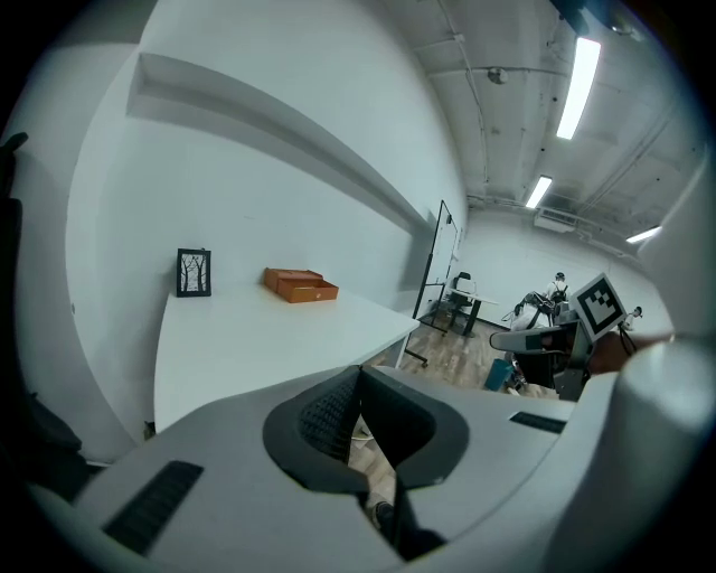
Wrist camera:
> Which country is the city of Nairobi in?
Nairobi is in Kenya.
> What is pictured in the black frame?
Bare, branching trees
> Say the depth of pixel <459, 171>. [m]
approximately 2.88 m
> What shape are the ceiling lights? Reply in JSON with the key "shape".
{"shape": "long rectangle"}
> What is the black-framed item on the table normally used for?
It is normally used for displaying a picture.
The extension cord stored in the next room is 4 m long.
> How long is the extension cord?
4 m
